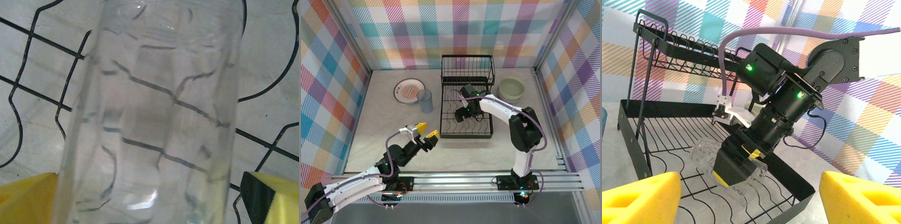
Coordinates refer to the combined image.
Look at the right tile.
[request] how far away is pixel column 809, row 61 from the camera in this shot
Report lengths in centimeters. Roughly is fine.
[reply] 25 centimeters.
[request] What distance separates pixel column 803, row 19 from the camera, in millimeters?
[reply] 846 millimeters.
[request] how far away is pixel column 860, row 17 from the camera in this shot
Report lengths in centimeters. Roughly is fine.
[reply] 68 centimeters.
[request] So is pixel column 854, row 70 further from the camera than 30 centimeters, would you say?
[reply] Nope.
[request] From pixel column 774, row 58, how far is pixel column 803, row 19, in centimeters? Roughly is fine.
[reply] 71 centimeters.
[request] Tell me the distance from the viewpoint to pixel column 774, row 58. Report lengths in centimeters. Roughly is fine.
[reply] 27 centimeters.
